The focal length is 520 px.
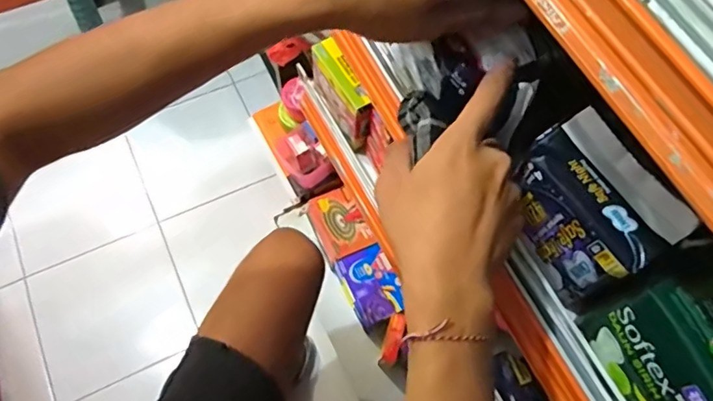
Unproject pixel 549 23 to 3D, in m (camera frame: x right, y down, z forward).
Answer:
(0.094, -0.086, 0.252)

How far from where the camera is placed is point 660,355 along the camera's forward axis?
0.31 metres

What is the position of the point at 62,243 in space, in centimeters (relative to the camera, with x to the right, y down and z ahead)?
(-64.9, 9.4, 114.5)

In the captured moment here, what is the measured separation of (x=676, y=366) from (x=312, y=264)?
16.47 inches

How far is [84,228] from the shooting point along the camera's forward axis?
1162 mm

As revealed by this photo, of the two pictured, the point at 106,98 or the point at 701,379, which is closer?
the point at 701,379

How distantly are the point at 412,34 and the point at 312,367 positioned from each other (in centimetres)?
85.6

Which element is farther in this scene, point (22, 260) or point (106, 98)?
point (22, 260)

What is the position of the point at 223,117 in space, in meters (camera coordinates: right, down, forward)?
(-0.360, -0.224, 1.404)

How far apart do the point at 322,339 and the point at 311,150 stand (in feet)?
1.31

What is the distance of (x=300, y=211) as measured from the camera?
1.10 meters

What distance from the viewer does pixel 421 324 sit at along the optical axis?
0.963 ft

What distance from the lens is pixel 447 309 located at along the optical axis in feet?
0.96

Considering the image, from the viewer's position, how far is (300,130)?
111.8 cm

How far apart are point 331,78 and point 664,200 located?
420 millimetres

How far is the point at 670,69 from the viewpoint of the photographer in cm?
21.3

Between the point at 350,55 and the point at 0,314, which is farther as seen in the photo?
the point at 0,314

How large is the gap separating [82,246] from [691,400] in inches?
46.24

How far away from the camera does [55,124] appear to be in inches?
13.40

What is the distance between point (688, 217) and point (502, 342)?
1.063 ft

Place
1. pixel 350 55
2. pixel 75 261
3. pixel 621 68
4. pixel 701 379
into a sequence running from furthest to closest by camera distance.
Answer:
pixel 75 261 → pixel 350 55 → pixel 701 379 → pixel 621 68

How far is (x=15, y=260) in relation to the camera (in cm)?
111.7

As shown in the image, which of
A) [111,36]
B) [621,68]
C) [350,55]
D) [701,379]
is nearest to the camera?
[621,68]
